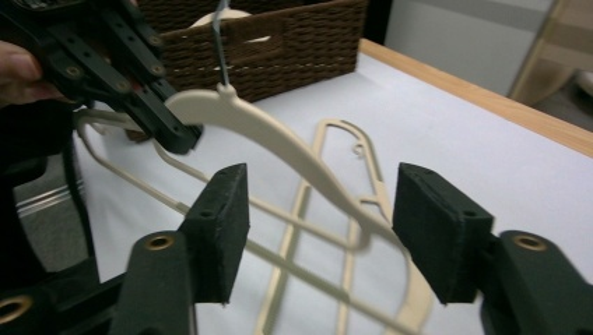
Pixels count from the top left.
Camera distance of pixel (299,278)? Roughly 247 mm from the viewpoint.
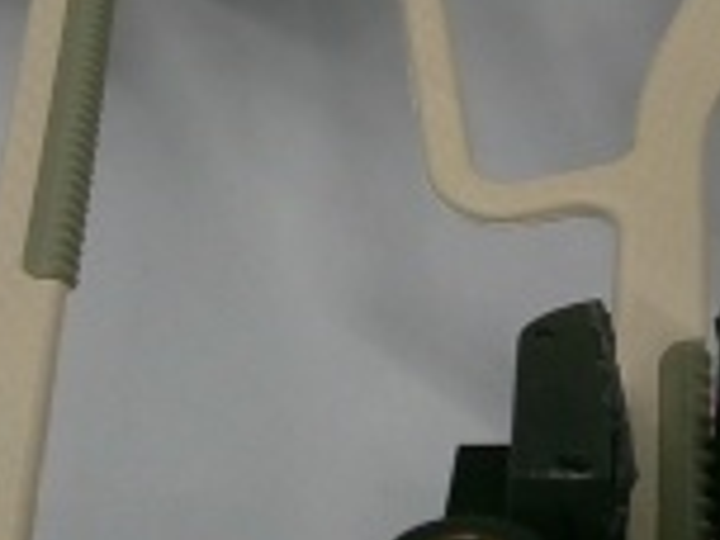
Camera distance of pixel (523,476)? Roughly 74 mm from the viewpoint.
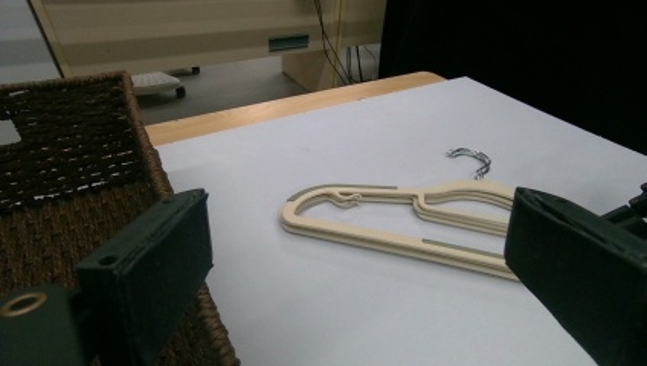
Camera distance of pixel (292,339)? Roughly 237 mm from the viewpoint.
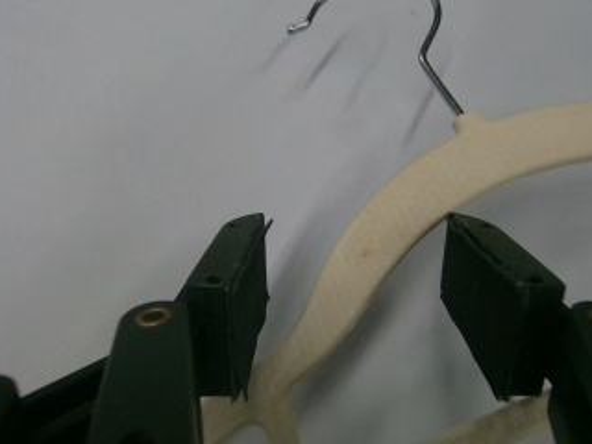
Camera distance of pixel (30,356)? Roughly 120 mm from the viewpoint.
